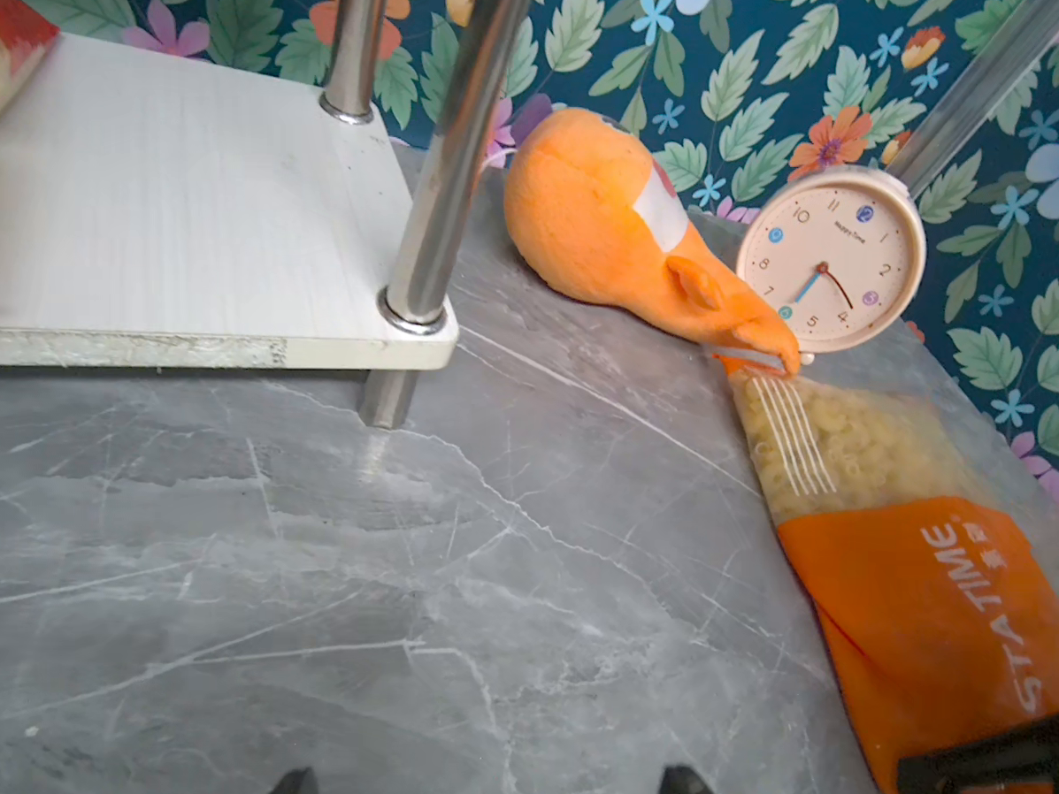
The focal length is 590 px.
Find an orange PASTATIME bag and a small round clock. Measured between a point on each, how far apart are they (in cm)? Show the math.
Orange PASTATIME bag: pixel (962, 650), depth ≈ 29.4 cm
Small round clock: pixel (832, 248), depth ≈ 43.9 cm
Difference across the image ≈ 23.8 cm
Depth difference = 43.9 − 29.4 = 14.5 cm
Straight-line distance = √(difference across the image² + depth difference²) = √(23.8² + 14.5²) = 27.9 cm
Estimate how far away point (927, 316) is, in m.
0.66
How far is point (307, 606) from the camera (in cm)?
23.7
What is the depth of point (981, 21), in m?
0.56
